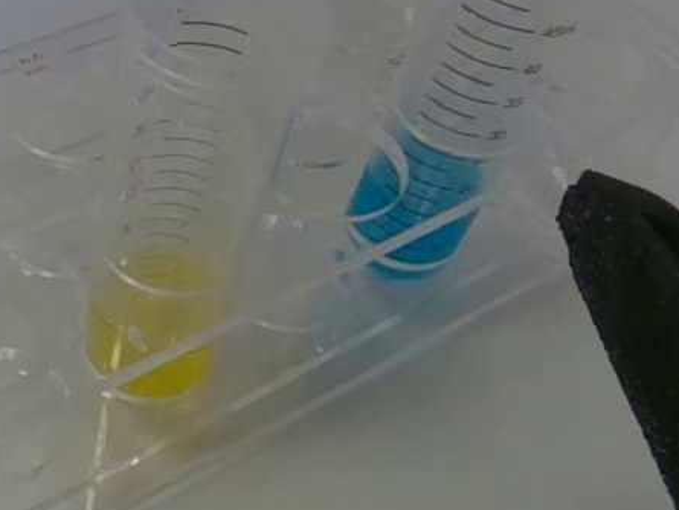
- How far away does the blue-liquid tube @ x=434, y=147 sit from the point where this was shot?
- Roughly 213 millimetres from the viewpoint.
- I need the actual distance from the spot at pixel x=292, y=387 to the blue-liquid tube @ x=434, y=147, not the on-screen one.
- Just about 73 millimetres.
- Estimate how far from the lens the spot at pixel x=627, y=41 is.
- Approximately 385 millimetres.
